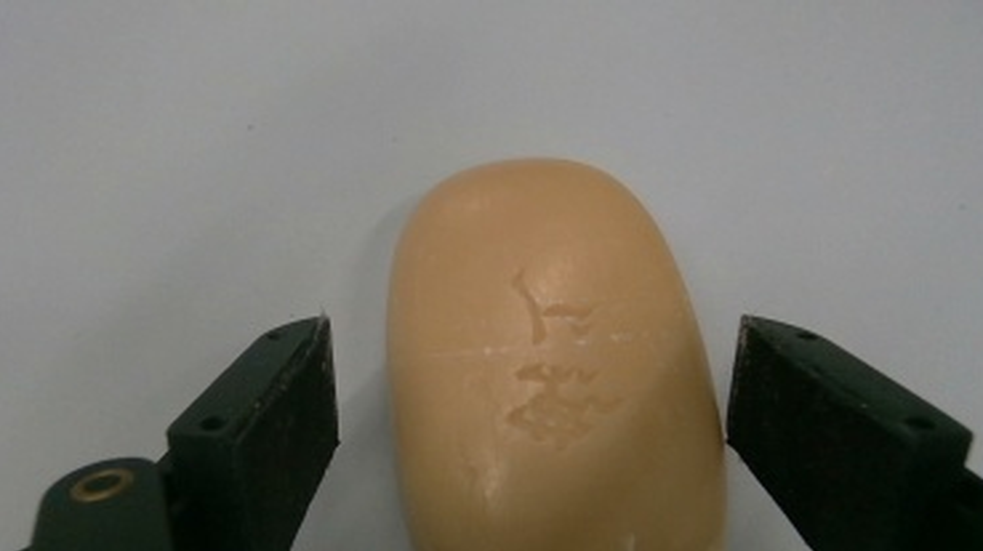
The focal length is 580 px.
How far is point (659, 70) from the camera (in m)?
0.15
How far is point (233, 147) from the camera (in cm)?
14.3
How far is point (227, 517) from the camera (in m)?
0.07
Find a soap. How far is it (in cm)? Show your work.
Pixel: (555, 411)
Edge pixels: (392, 417), (711, 386)
Size in pixels = sqrt((711 - 392)**2 + (417 - 386)**2) = 321 px
Real size ~ 5.5 cm
Depth = focal length * real size / size in pixels = 580 * 5.5 / 321 = 9.9 cm
